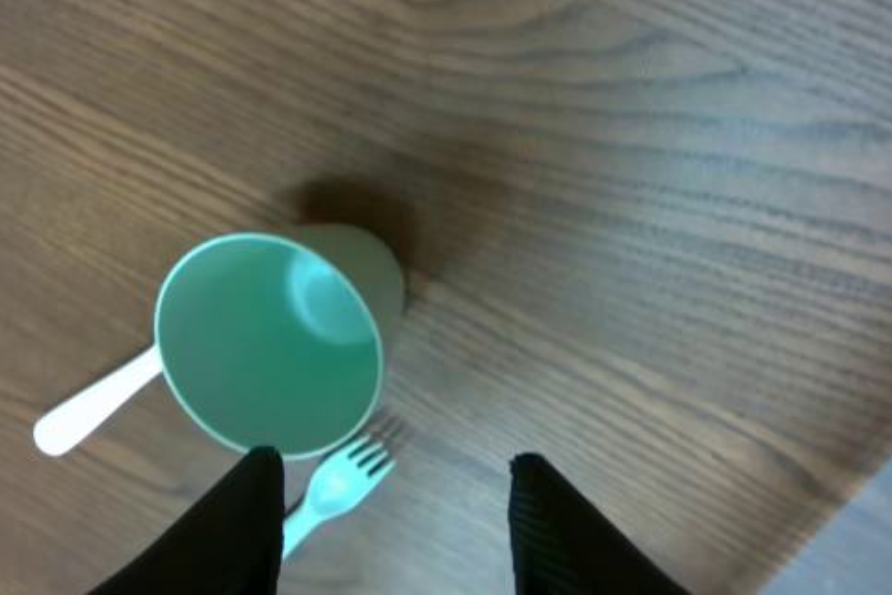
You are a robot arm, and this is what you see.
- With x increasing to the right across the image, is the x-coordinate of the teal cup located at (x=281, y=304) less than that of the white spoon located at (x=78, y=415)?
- no
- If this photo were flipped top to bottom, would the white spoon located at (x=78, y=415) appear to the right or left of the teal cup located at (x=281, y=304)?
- left
